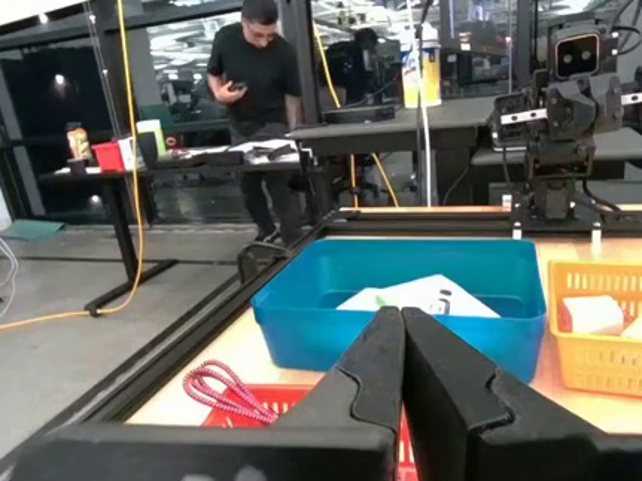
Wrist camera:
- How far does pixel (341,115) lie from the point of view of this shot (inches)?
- 46.3in.
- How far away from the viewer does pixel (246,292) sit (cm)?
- 59.1cm.
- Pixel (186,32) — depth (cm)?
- 356.7cm.
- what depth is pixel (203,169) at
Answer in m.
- 2.120m.
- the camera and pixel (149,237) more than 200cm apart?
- Yes.
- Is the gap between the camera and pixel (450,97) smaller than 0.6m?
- No.
